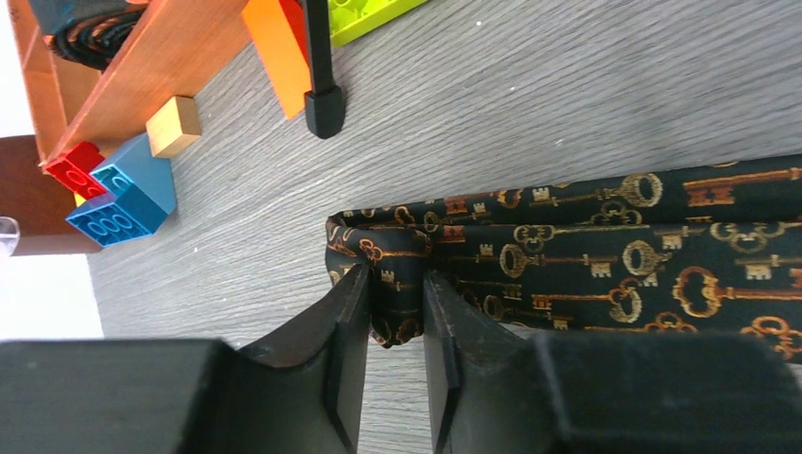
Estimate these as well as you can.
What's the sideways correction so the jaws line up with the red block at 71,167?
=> To be in line with the red block at 71,167, the fingertips should slide 22.3 centimeters left.
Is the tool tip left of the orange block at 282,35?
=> No
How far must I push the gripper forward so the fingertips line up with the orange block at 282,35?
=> In the pointing direction, the distance still to close between the jaws and the orange block at 282,35 is 9.3 centimeters.
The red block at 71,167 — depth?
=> The red block at 71,167 lies at roughly 27.8 centimeters from the camera.
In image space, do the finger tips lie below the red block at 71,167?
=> Yes.
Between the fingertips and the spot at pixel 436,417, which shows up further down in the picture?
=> The spot at pixel 436,417 is further down in the picture.
